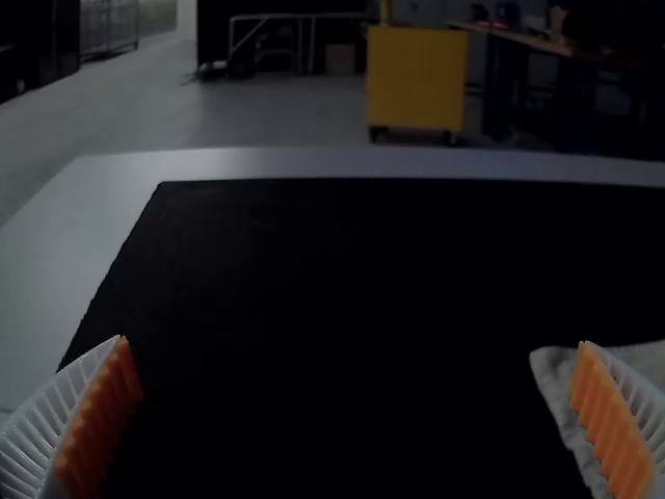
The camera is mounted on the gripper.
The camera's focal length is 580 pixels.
**i need the depth for the point at x=132, y=276**
23.1 inches.

**Find any towel. Give the pixel, then the depth in inches.**
x=556, y=388, 17.0 inches

